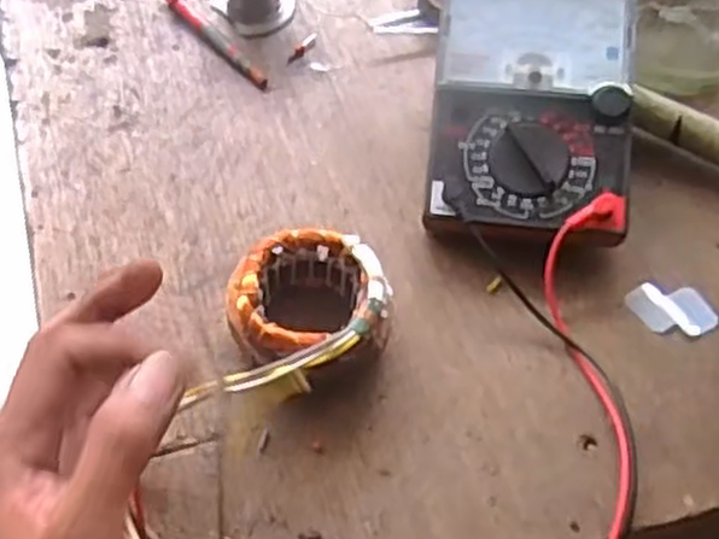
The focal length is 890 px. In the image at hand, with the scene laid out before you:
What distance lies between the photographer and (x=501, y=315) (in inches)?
17.67

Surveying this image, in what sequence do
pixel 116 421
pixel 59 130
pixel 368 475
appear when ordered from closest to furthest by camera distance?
pixel 116 421, pixel 368 475, pixel 59 130

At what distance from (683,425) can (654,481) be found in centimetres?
3.3

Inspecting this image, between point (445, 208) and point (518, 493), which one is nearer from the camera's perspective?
point (518, 493)

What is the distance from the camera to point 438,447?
1.344 feet

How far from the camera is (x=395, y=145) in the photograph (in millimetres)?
507

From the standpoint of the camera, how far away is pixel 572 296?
1.494 feet

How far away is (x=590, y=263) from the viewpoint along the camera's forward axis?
1.526ft

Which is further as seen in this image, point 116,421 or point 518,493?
point 518,493

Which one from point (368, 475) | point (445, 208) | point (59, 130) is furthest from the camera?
point (59, 130)

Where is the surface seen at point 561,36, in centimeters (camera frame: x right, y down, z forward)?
(10.5, -12.2, 47.1)

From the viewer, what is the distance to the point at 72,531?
0.881ft

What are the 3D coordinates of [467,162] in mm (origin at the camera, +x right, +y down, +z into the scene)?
(54, -55, 455)

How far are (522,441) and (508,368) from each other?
1.42 inches

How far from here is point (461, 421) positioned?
0.418m

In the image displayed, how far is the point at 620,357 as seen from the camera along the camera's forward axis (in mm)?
439

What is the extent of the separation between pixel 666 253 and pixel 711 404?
8.2 cm

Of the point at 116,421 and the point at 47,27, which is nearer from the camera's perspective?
the point at 116,421

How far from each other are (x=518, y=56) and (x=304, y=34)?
0.478 ft

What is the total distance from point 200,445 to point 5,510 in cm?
13.0

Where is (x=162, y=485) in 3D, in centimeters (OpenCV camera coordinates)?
(-8.7, 9.5, 39.2)

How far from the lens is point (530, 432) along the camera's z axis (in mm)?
418

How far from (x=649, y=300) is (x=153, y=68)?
309 mm
